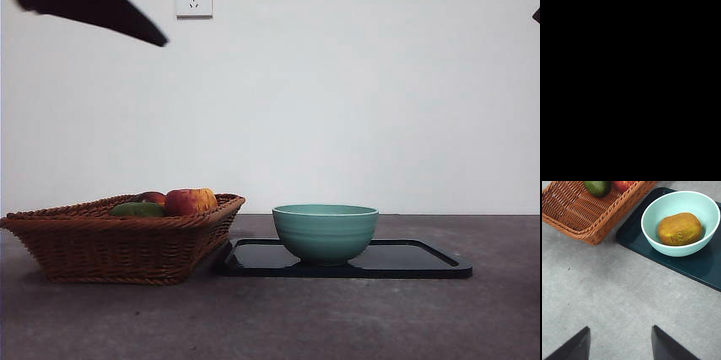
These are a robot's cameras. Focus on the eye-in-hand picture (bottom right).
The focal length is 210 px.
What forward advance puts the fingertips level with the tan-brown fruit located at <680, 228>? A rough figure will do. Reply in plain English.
10 inches along the approach axis.

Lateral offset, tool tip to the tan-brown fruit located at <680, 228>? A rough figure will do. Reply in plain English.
4 inches right or so.

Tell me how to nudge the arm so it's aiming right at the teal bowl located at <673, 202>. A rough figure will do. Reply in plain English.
Approximately 4 inches right and 3 inches up.

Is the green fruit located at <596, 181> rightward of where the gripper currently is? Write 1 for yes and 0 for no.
0

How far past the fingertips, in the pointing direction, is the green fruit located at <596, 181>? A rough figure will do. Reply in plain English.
15 inches ahead.

